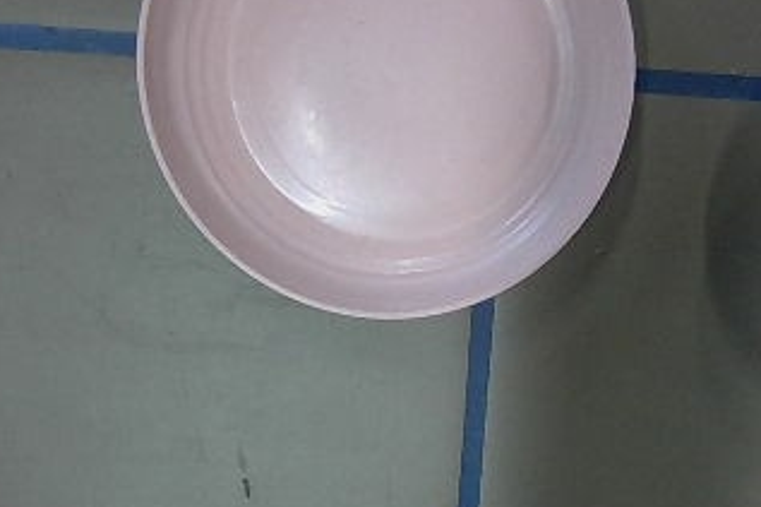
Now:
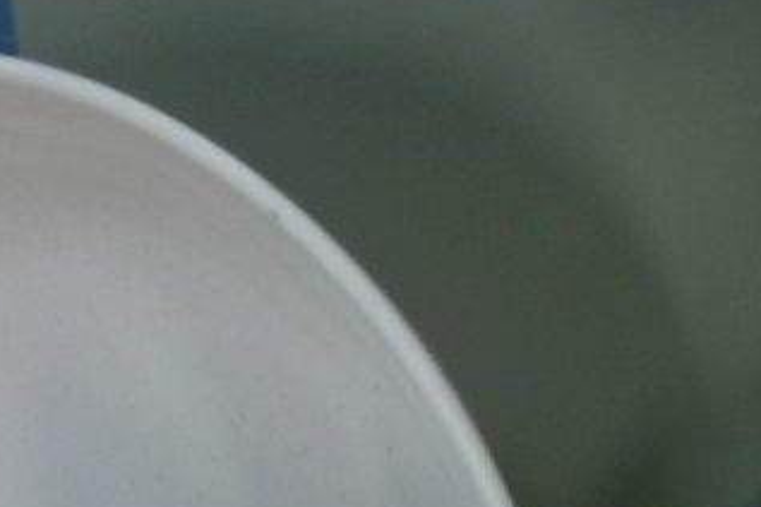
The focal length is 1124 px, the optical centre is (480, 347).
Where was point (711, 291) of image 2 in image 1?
out of view
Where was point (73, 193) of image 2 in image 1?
out of view
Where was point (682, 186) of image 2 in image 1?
out of view
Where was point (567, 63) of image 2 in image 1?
out of view
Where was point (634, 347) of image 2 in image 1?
out of view
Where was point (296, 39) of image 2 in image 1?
out of view
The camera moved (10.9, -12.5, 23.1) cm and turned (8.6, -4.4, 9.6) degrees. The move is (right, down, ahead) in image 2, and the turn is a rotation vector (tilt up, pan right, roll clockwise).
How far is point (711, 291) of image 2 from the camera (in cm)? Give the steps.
In image 1: out of view, so can't triangulate
Estimated depth: about 22.5 cm
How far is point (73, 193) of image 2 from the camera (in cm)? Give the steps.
In image 1: out of view, so can't triangulate
Estimated depth: about 18.8 cm
